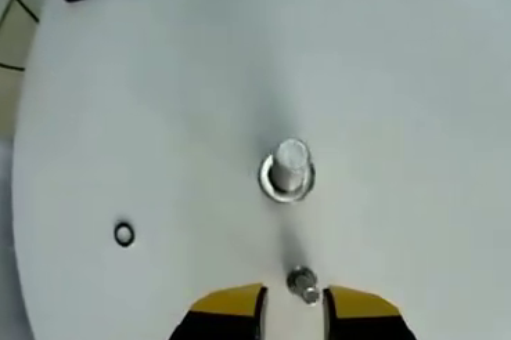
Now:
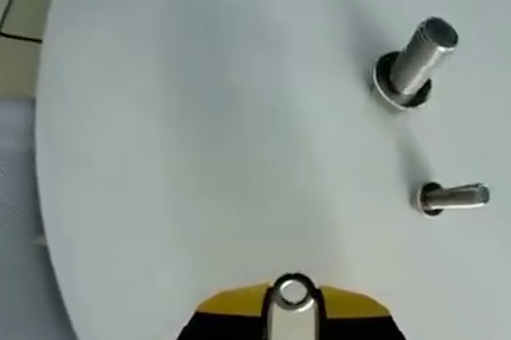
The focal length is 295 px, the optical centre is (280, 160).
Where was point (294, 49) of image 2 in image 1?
[207, 135]
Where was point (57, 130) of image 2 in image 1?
[28, 172]
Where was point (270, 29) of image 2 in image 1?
[192, 115]
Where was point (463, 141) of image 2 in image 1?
[348, 228]
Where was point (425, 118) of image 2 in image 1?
[312, 206]
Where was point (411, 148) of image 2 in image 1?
[294, 232]
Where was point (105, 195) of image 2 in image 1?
[60, 233]
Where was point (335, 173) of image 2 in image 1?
[224, 246]
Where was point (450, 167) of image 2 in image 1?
[330, 251]
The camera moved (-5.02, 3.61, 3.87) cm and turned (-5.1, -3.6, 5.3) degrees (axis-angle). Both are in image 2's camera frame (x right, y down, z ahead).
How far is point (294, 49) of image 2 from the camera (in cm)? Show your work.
Match in image 1: (207, 135)
Lens distortion: too large to triangulate
Depth ≈ 17.2 cm
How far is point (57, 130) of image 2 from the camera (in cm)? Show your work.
Match in image 1: (28, 172)
Lens distortion: too large to triangulate
Depth ≈ 17.3 cm
